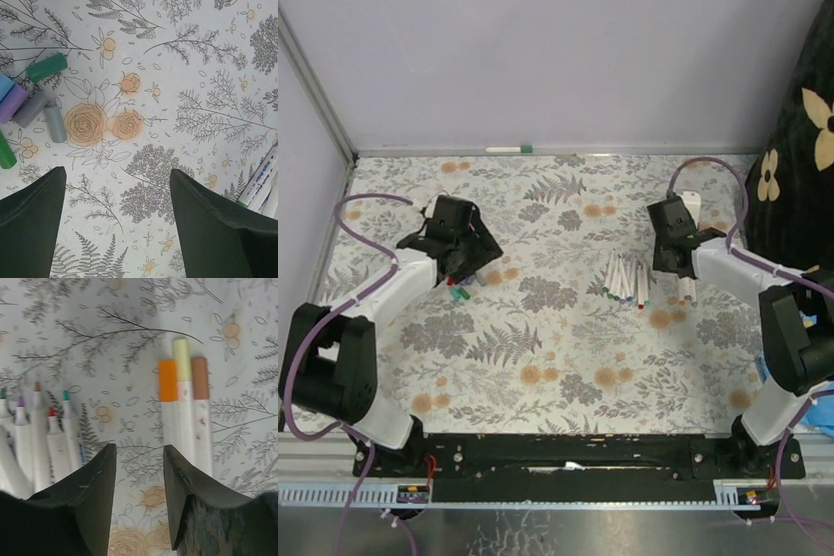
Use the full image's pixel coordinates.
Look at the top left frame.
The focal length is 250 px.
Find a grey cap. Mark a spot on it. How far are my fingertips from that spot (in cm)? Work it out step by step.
Where the fingertips would meet: at (119, 173), depth ≈ 14.9 cm
Grey cap: at (30, 109), depth ≈ 19.2 cm
Ahead = object depth − fingertip depth = 19.2 − 14.9 = 4.3 cm
Right of the fingertips ≈ -6.9 cm
Down from the fingertips ≈ -4.3 cm
Straight-line distance = √(ahead² + right² + down²) = √(4.3² + (-6.9)² + (-4.3)²) = 9.2 cm
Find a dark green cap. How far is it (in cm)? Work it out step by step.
Position in the image: (46, 67)
Opposite edges: (28, 76), (66, 59)
Apparent size = √((66 − 28)² + (76 − 59)²) = 42 px
Real size ≈ 3.1 cm
Distance from the camera = focal length × real size ÷ apparent size = 250 × 3.1 ÷ 42 = 18.5 cm
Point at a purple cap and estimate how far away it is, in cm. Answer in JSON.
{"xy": [10, 103], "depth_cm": 18.4}
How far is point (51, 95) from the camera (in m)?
0.202
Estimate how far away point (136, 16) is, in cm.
21.2
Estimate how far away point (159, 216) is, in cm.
28.8
